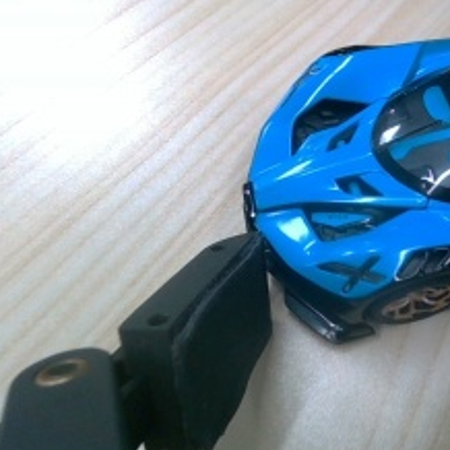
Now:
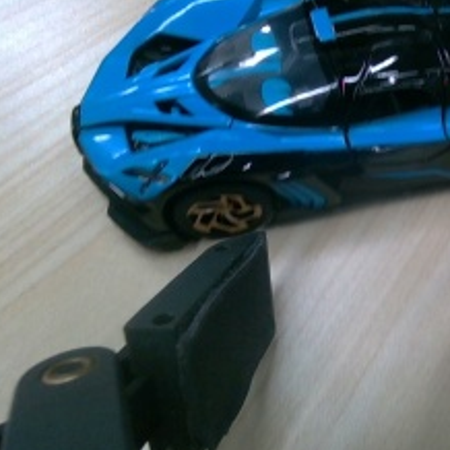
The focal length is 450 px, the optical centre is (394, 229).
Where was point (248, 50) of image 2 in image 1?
[425, 114]
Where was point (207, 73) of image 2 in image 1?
[387, 144]
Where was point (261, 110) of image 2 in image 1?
out of view
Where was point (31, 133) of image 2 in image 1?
[185, 211]
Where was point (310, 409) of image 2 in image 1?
out of view
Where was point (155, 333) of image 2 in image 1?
on the gripper
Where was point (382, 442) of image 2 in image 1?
out of view
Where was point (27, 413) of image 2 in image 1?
on the gripper
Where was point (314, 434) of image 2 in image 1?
out of view
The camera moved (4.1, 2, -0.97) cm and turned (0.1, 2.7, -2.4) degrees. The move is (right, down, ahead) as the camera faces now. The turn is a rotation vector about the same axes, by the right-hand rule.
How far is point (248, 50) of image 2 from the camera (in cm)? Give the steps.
Match in image 1: (425, 114)
Lens distortion: small
Without the rotation = (425, 114) rotated by (-0.1, -2.7, 2.4) degrees = (408, 116)
Disparity in x = 408 - 248 = 160 px
Pixels from centre = 408 - 394 = 14 px
Depth = (focal length * move right - pixels from centre * move ahead) / disparity = (450 * 4.1 - 14 * (-0.97)) / 160 = (1845 - (-13.58)) / 160 = 1858.58 / 160 = 11.6 cm
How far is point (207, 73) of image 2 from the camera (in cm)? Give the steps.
Match in image 1: (387, 144)
Lens distortion: small
Without the rotation = (387, 144) rotated by (-0.1, -2.7, 2.4) degrees = (369, 144)
Disparity in x = 369 - 207 = 162 px
Pixels from centre = 369 - 394 = -25 px
Depth = (focal length * move right - pixels from centre * move ahead) / disparity = (450 * 4.1 - (-25) * (-0.97)) / 162 = (1845 - 24.25) / 162 = 1820.75 / 162 = 11.2 cm
